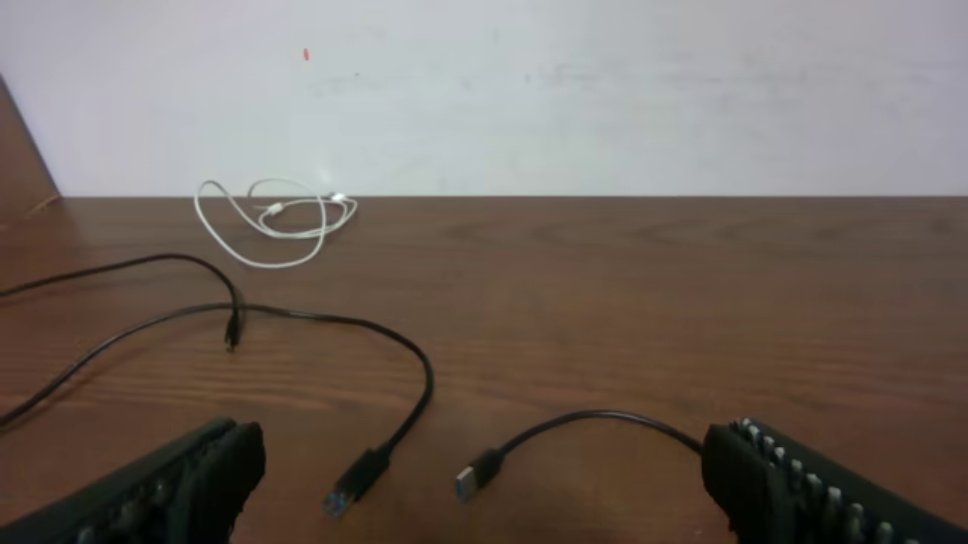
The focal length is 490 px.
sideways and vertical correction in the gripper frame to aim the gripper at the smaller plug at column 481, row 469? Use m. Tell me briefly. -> Shift 0.003 m to the left and 0.144 m down.
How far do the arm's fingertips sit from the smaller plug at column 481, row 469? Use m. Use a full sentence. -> The gap between the jaw tips and the smaller plug at column 481, row 469 is about 0.191 m.
